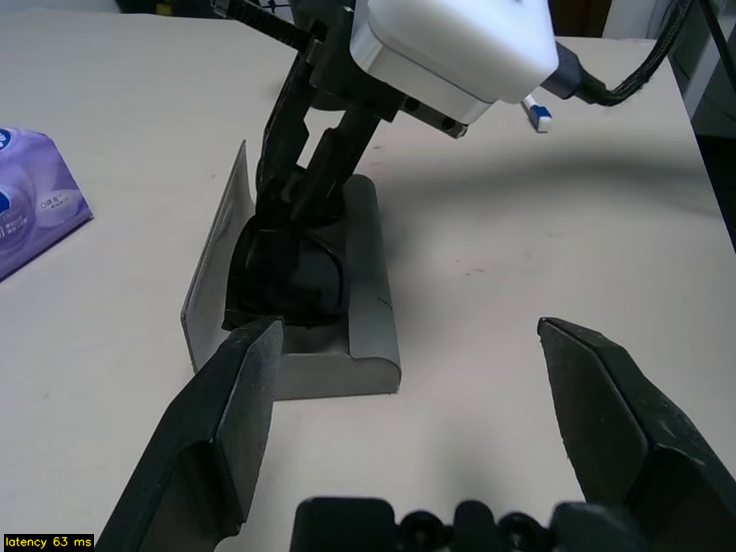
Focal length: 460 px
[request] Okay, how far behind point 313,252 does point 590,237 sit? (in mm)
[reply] 58 millimetres
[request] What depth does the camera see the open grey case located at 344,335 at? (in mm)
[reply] 193 millimetres
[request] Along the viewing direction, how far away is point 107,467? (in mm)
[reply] 175 millimetres
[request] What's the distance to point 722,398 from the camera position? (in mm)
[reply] 187 millimetres
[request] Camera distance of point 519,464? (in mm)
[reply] 170 millimetres
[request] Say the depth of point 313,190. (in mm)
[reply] 208 millimetres
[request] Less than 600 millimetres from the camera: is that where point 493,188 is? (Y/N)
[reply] Y
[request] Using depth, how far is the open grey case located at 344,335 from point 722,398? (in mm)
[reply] 161 millimetres
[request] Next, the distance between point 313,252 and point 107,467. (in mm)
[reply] 123 millimetres
